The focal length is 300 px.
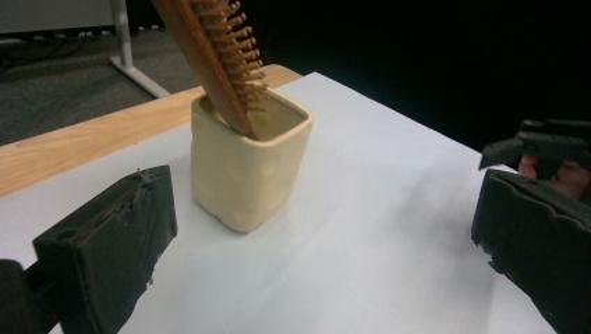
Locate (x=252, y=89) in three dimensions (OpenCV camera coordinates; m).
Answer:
(-0.028, -0.051, 0.197)

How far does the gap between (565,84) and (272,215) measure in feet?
3.62

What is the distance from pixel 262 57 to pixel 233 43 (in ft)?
4.67

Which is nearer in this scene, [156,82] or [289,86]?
[289,86]

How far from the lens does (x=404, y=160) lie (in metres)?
0.45

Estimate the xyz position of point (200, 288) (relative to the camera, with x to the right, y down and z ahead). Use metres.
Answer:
(-0.075, 0.096, 0.238)

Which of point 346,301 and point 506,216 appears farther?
point 346,301

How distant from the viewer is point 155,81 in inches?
63.48

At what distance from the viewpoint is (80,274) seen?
54 millimetres

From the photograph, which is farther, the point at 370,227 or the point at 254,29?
the point at 254,29

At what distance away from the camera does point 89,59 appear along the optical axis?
163.2 centimetres

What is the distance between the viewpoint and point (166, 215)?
82 millimetres

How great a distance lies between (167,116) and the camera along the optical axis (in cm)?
43.2

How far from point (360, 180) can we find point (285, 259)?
0.16 meters

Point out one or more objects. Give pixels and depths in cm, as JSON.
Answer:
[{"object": "cup", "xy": [246, 167], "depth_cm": 22.9}]

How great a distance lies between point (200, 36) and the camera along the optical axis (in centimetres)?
15.7

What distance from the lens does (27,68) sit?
4.736 feet

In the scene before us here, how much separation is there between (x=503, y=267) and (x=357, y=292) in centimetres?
21.0
